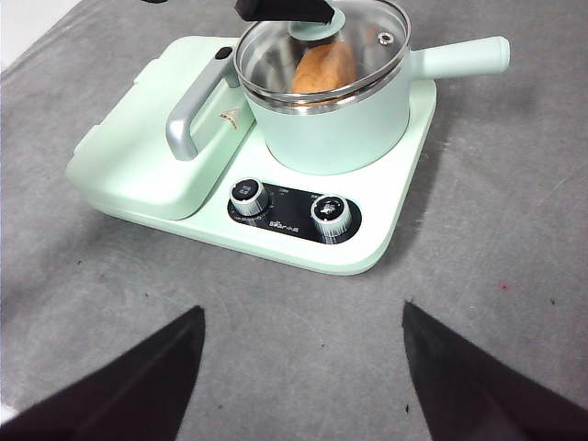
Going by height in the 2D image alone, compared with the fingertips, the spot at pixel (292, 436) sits lower.
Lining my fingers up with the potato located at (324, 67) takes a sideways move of 0.02 m right.
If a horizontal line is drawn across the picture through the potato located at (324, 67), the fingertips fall below it.
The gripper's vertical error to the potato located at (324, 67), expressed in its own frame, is 0.06 m up.
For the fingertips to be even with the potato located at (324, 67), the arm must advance 0.28 m.
